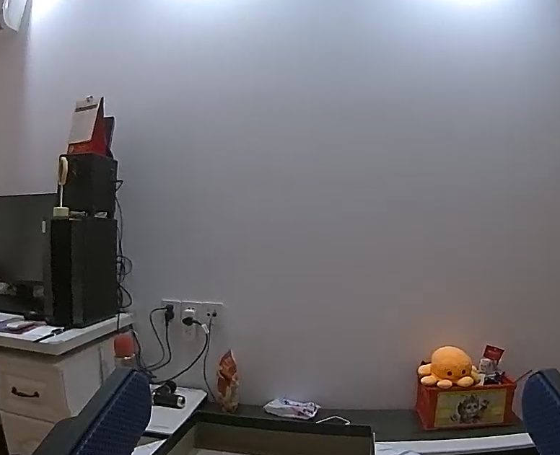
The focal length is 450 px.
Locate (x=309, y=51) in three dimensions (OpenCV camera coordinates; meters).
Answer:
(0.102, -0.678, 1.622)

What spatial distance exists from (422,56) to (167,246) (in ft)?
3.99

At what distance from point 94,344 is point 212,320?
1.501ft

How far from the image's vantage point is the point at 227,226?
1632 millimetres

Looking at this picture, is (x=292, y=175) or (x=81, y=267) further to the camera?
(x=292, y=175)

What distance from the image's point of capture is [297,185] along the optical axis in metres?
1.61

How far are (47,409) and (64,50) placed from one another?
1507 millimetres

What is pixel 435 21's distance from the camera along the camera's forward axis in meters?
1.57

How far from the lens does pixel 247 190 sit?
1628 millimetres

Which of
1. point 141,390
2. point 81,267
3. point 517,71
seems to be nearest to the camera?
point 141,390

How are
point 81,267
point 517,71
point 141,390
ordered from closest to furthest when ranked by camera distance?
point 141,390 < point 81,267 < point 517,71

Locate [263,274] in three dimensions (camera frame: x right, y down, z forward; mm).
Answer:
(-62, 169, 1612)

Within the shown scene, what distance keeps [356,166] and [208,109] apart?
60.2 centimetres

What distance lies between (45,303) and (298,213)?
37.47 inches

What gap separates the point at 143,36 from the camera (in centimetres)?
171.0

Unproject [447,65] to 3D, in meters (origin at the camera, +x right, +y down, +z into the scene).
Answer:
(0.634, -0.636, 1.561)

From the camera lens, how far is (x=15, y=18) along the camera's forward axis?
1770 millimetres

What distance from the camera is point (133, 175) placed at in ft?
5.53

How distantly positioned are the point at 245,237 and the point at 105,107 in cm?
81.7

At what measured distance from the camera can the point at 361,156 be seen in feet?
5.21

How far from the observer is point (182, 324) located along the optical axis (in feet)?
5.33

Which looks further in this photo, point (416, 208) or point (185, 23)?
point (185, 23)
